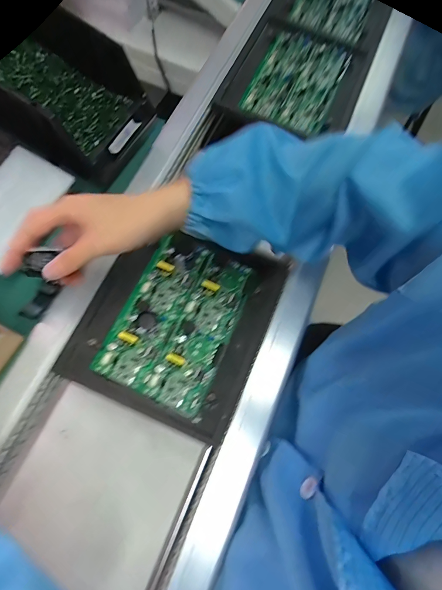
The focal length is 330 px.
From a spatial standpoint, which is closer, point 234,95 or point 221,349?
point 221,349

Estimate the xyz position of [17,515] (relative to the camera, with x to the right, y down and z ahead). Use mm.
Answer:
(-281, 306, 462)

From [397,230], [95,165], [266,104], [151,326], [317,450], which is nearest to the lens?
[397,230]

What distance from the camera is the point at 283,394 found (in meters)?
0.481

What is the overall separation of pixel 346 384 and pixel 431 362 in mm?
110

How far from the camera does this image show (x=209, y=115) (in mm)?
587

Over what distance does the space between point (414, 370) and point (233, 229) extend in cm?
19.9

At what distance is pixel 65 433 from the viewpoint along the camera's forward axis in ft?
1.645

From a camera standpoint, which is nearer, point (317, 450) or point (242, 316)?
point (317, 450)

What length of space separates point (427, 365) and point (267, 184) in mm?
206

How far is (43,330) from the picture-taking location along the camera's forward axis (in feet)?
1.457

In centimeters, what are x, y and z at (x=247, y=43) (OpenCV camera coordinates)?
(4.9, -47.3, 62.8)

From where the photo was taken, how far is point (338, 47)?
0.627 meters

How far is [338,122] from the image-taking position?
0.567 meters

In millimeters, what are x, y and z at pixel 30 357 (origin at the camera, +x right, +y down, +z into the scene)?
(-248, 81, 435)

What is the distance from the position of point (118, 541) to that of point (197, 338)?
0.328 m

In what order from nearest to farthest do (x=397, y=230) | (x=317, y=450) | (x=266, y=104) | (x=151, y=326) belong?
1. (x=397, y=230)
2. (x=317, y=450)
3. (x=151, y=326)
4. (x=266, y=104)

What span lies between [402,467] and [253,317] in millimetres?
293

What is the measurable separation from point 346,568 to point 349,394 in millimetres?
171

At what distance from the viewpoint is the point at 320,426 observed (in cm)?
36.7

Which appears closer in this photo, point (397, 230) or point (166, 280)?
point (397, 230)

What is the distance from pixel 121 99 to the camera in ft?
1.650

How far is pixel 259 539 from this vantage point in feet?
1.120
